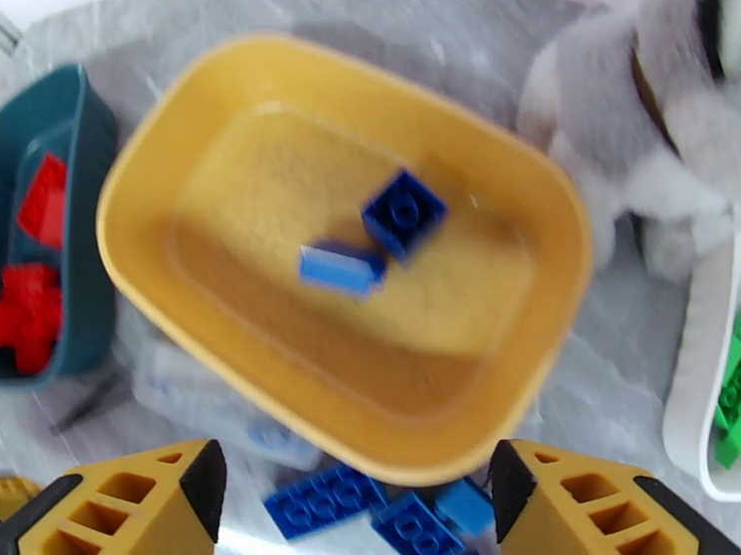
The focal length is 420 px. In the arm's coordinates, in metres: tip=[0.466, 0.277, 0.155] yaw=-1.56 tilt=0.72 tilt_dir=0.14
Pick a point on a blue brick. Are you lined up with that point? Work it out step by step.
Blue brick: pixel (334, 494)
Spot straight below the gripper: (389, 402)
Gap right in the picture ~ -0.030 m
Gap up in the picture ~ -0.051 m
Picture right, in the arm's axes = (cos(yaw), sin(yaw)) = (cos(-1.56), sin(-1.56)) = (0.011, -1.000)
Picture up, in the arm's axes = (-sin(yaw), cos(yaw)) = (1.000, 0.011)
Move = gap right * picture right + gap up * picture up = -0.030 * (0.011, -1.000) + (-0.051) * (1.000, 0.011) = (-0.051, 0.029) m
New position = tip + move = (0.466, 0.277) + (-0.051, 0.029) = (0.415, 0.306) m
Distance to move = sqrt((-0.051)**2 + 0.029**2) = 0.059 m
Lined up (within 0.02 m)? 0.059 >= 0.02, so no
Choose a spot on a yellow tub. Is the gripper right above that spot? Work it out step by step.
Yellow tub: pixel (259, 160)
Spot straight below the gripper: (389, 402)
Gap right in the picture ~ -0.079 m
Gap up in the picture ~ 0.150 m
Picture right, in the arm's axes = (cos(yaw), sin(yaw)) = (cos(-1.56), sin(-1.56)) = (0.011, -1.000)
Picture up, in the arm's axes = (-sin(yaw), cos(yaw)) = (1.000, 0.011)
Move = gap right * picture right + gap up * picture up = -0.079 * (0.011, -1.000) + 0.150 * (1.000, 0.011) = (0.149, 0.081) m
New position = tip + move = (0.466, 0.277) + (0.149, 0.081) = (0.615, 0.358) m
Distance to move = sqrt(0.149**2 + 0.081**2) = 0.170 m
Lined up (within 0.02 m)? 0.170 >= 0.02, so no
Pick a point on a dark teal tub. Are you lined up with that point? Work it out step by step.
Dark teal tub: pixel (58, 117)
Spot straight below the gripper: (389, 402)
Gap right in the picture ~ -0.284 m
Gap up in the picture ~ 0.219 m
Picture right, in the arm's axes = (cos(yaw), sin(yaw)) = (cos(-1.56), sin(-1.56)) = (0.011, -1.000)
Picture up, in the arm's axes = (-sin(yaw), cos(yaw)) = (1.000, 0.011)
Move = gap right * picture right + gap up * picture up = -0.284 * (0.011, -1.000) + 0.219 * (1.000, 0.011) = (0.216, 0.286) m
New position = tip + move = (0.466, 0.277) + (0.216, 0.286) = (0.682, 0.563) m
Distance to move = sqrt(0.216**2 + 0.286**2) = 0.358 m
Lined up (within 0.02 m)? 0.358 >= 0.02, so no
